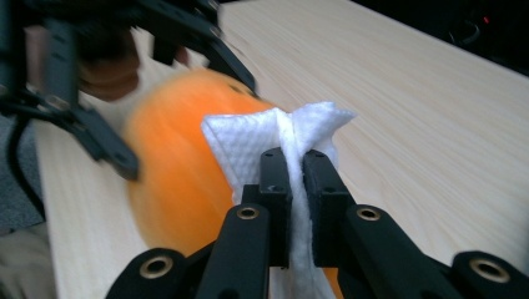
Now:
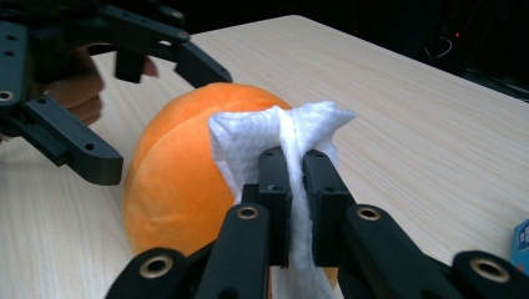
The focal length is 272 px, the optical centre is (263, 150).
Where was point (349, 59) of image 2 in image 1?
[377, 38]
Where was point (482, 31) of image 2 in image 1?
[514, 17]
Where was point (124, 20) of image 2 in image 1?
moved
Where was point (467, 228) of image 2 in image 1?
[490, 208]
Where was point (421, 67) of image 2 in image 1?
[450, 51]
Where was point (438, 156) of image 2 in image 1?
[464, 139]
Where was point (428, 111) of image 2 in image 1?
[456, 95]
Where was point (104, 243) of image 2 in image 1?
hidden
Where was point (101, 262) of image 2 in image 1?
hidden
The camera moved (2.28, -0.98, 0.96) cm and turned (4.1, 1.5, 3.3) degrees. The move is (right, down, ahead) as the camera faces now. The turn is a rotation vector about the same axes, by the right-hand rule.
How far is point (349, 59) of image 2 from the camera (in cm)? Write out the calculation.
In image 1: (377, 38)
Lens distortion: small
Without the rotation = (377, 38) rotated by (-4.1, -1.5, -3.3) degrees = (360, 55)
Parallax in x = 360 - 349 = 11 px
Pixels from centre = 360 - 263 = 97 px
Depth = (focal length * move right - pixels from centre * move ahead) / parallax = (272 * 2.28 - 97 * 0.96) / 11 = (620.16 - 93.12) / 11 = 527.04 / 11 = 47.9 cm
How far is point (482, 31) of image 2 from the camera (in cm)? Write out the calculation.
In image 1: (514, 17)
Lens distortion: small
Without the rotation = (514, 17) rotated by (-4.1, -1.5, -3.3) degrees = (486, 30)
Parallax in x = 486 - 482 = 4 px, too small to triangulate
Depth by eye ≈ 127.2 cm
